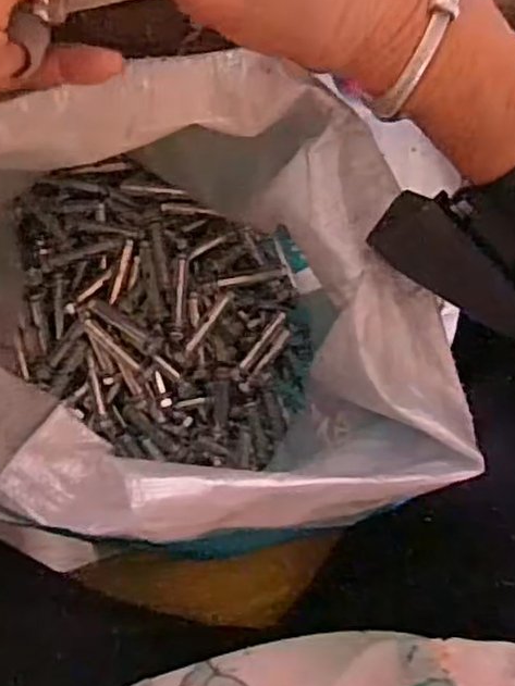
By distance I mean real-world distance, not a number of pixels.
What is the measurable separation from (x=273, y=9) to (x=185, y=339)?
271mm

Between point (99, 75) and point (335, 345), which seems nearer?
point (99, 75)

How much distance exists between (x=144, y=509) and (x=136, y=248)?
0.776ft

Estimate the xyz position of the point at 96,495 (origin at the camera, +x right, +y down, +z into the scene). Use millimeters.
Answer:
(-66, 62, 296)

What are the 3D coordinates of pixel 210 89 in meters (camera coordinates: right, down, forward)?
(-0.019, -0.102, 0.279)

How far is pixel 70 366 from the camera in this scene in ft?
1.562

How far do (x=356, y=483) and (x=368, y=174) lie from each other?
128 millimetres

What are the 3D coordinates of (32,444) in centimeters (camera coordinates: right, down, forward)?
(-9.5, 4.2, 30.4)

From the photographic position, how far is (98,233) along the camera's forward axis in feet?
1.586

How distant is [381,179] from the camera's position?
0.305m

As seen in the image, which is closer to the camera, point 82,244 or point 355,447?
point 355,447

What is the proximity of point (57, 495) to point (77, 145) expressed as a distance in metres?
0.144

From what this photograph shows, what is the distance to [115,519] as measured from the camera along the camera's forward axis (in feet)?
0.937

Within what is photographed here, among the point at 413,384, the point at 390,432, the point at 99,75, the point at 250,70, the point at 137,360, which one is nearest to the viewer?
the point at 99,75

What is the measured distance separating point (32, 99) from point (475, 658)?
276 mm

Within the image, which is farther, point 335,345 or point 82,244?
point 82,244

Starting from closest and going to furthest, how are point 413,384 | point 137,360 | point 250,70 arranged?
point 250,70 → point 413,384 → point 137,360

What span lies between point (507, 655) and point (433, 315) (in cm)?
13.8

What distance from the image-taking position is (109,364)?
476mm

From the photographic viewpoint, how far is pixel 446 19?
0.234 metres

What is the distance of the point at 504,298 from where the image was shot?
29.2 cm

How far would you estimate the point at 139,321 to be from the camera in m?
0.466

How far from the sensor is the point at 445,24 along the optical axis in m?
0.235
